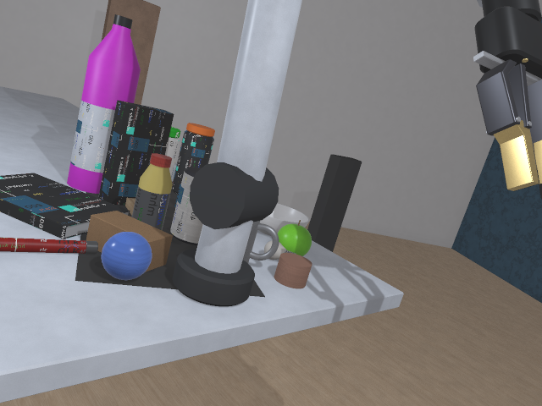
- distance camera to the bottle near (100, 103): 763 mm
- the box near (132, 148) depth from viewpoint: 759 mm
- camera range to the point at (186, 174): 676 mm
